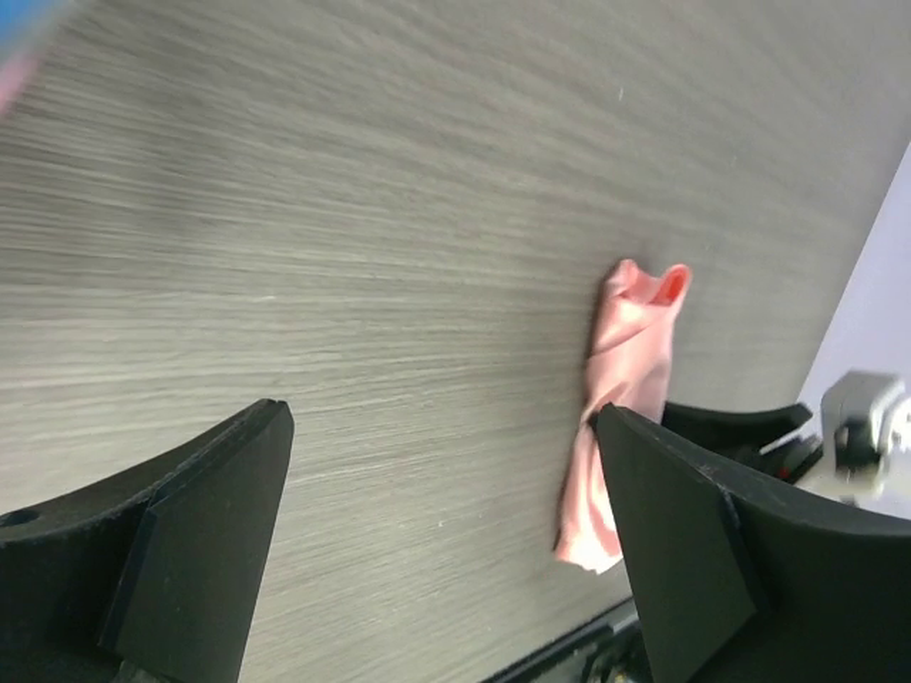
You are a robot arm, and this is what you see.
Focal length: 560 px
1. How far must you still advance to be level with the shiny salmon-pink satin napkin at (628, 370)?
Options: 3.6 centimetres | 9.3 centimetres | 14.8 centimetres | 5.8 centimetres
14.8 centimetres
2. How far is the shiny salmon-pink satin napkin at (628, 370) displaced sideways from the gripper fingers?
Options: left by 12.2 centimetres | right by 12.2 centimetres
right by 12.2 centimetres
